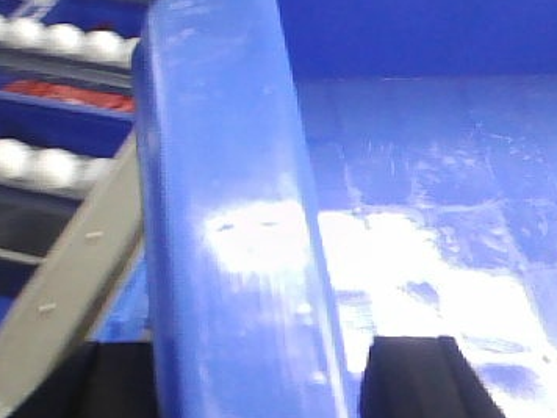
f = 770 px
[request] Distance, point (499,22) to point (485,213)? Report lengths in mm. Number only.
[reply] 78
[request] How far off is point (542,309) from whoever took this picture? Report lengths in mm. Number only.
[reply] 299
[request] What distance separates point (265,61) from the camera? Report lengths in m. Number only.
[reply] 0.100
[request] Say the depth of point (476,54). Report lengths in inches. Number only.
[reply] 13.0
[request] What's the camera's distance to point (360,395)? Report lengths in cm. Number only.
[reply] 10.1
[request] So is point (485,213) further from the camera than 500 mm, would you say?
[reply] No.
